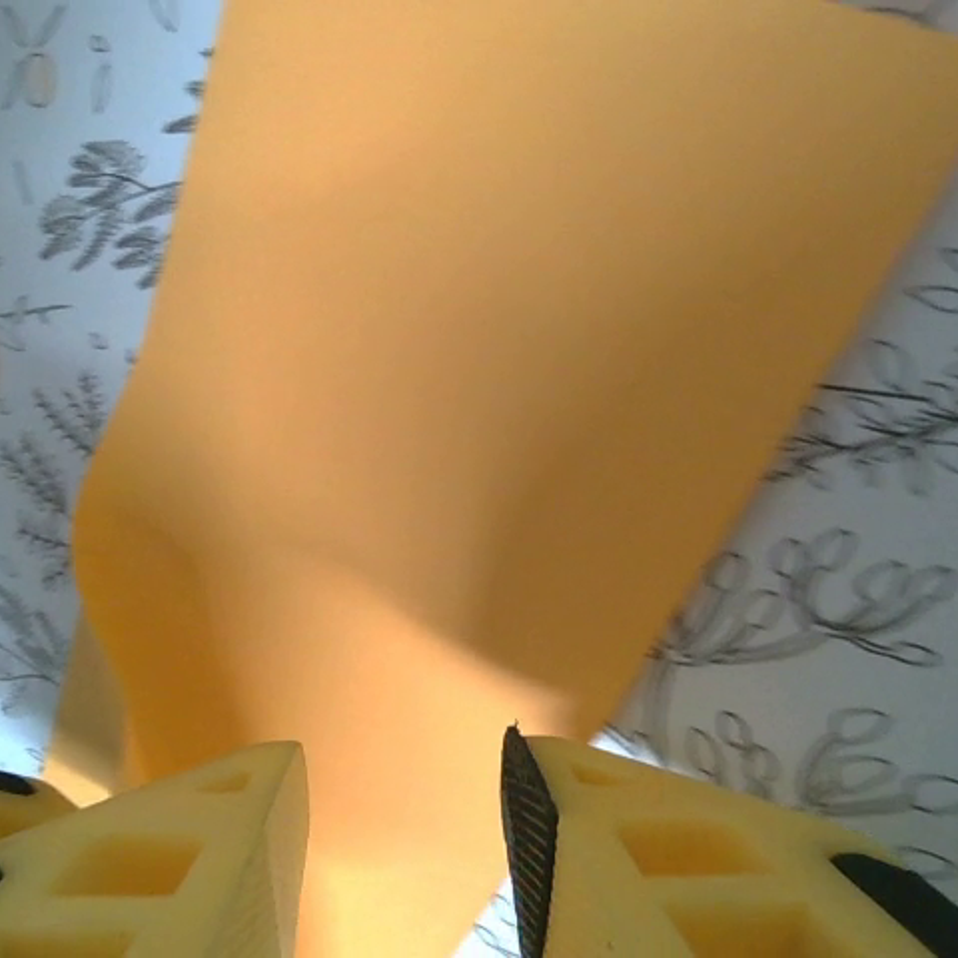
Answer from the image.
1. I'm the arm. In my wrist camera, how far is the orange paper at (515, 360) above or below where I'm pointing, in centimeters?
4.3 cm up
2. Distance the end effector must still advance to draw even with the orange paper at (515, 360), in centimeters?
approx. 2.6 cm
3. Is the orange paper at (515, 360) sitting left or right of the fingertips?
right
